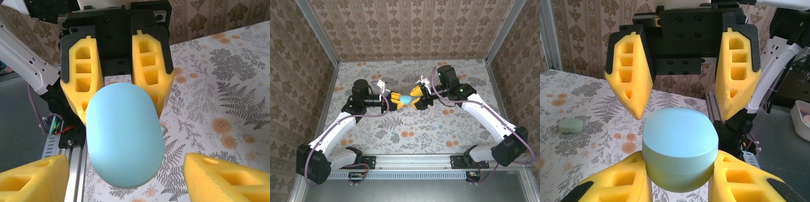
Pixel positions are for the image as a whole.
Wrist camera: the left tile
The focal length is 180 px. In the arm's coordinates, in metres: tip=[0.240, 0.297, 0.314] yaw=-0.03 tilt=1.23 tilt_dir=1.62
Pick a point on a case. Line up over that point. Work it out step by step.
Case: at (125, 135)
Going straight down, the gripper lands at: (126, 162)
Gap right in the picture: about 0.003 m
Gap up in the picture: about 0.008 m
Picture right, in the arm's axes = (cos(yaw), sin(yaw)) = (cos(-0.03), sin(-0.03)) = (1.000, -0.030)
Picture up, in the arm's axes = (-sin(yaw), cos(yaw)) = (0.030, 1.000)
Move = gap right * picture right + gap up * picture up = 0.003 * (1.000, -0.030) + 0.008 * (0.030, 1.000) = (0.003, 0.008) m
Target = tip + move = (0.240, 0.297) + (0.003, 0.008) = (0.243, 0.305) m
Distance to move = sqrt(0.003^2 + 0.008^2) = 0.009 m
Lined up before moving (within 0.02 m)? 0.009 < 0.02, so yes
